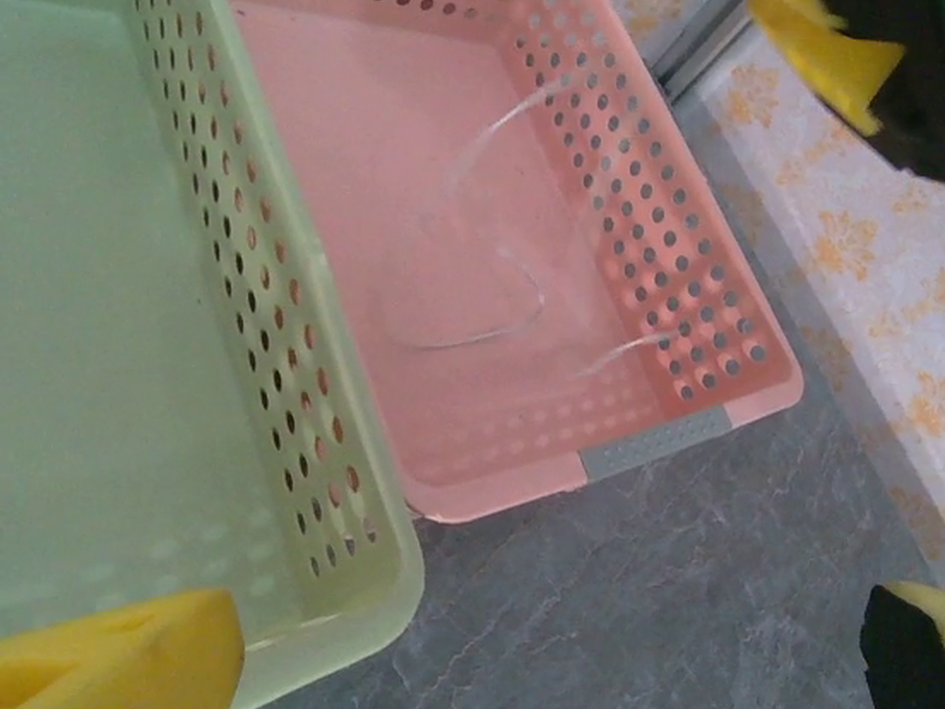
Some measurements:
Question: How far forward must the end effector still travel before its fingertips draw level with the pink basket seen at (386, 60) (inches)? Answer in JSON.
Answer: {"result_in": 13.0}

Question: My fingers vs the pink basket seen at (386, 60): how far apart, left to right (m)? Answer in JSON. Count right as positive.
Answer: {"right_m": -0.090}

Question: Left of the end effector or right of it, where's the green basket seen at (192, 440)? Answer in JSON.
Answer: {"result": "left"}

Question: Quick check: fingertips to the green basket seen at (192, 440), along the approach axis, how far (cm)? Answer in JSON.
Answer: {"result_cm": 12.7}

